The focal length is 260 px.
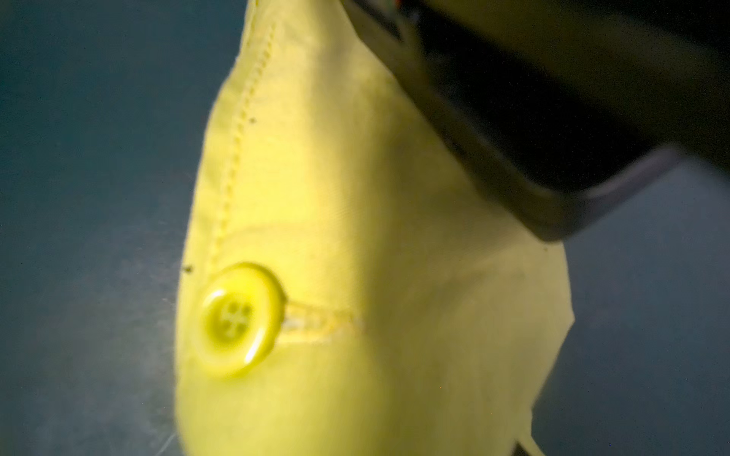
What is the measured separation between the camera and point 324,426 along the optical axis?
0.071 m

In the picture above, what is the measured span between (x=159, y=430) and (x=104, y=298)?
0.058 m

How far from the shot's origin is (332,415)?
7.2cm

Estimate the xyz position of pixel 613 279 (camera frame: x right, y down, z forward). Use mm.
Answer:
(158, 33, 165)

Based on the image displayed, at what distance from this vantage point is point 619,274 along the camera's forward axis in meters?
0.167

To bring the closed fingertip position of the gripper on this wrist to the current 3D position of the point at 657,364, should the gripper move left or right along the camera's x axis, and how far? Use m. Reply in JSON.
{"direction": "right", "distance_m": 0.185}

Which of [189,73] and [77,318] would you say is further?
[189,73]

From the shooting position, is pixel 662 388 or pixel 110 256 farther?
pixel 662 388

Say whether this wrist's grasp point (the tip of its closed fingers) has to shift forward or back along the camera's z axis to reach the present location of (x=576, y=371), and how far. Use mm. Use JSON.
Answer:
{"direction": "forward", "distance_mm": 56}

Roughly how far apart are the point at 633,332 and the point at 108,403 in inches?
11.22

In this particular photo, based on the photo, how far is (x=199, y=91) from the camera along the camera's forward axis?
12.9cm

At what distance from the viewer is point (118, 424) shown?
10.7 centimetres

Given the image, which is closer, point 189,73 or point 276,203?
point 276,203

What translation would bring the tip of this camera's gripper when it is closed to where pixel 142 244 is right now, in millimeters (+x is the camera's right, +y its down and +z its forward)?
(-105, -42, 22)

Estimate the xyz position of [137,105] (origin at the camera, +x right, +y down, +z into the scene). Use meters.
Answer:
(-0.112, -0.054, 0.123)

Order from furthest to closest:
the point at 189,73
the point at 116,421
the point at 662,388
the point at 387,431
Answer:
the point at 662,388 > the point at 189,73 > the point at 116,421 > the point at 387,431

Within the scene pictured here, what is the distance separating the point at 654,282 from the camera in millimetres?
172

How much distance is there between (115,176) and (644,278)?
12.24 inches

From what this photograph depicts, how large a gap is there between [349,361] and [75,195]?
0.464ft

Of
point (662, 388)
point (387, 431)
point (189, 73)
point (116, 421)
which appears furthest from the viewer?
point (662, 388)

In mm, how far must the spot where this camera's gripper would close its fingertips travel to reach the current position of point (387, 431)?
30

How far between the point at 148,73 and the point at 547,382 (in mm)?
262

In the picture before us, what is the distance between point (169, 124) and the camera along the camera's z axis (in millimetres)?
125

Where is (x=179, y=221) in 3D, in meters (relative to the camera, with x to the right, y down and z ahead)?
(-0.090, -0.002, 0.121)

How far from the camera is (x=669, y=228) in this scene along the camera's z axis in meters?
0.179

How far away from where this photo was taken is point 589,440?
0.147 metres

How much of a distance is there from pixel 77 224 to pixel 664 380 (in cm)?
33.7
